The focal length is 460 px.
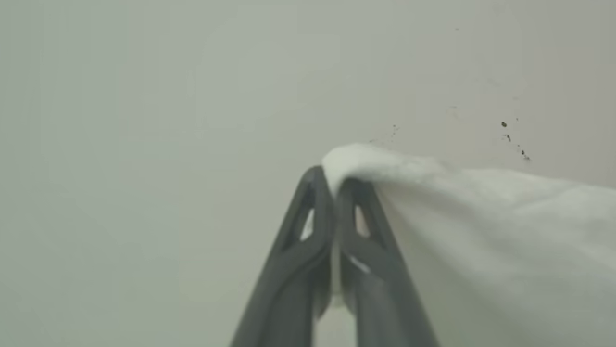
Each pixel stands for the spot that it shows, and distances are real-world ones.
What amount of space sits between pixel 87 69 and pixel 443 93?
0.282m

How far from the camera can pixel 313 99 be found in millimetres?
363

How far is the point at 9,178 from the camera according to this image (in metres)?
0.373

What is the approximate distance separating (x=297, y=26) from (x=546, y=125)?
8.71 inches

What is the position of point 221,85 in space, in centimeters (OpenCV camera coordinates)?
(-6.6, -6.9, 36.3)

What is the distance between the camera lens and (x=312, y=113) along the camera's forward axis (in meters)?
0.364

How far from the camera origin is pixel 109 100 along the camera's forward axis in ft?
1.202

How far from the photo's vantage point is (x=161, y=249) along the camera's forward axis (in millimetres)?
379

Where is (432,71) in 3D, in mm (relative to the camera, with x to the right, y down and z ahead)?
(102, -83, 360)

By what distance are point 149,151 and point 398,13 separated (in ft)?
0.740

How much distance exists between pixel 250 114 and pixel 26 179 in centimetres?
18.1

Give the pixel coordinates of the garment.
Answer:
[580,308]

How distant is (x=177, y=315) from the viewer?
0.384 metres

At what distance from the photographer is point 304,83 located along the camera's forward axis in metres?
0.362

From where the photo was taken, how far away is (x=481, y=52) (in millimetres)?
356
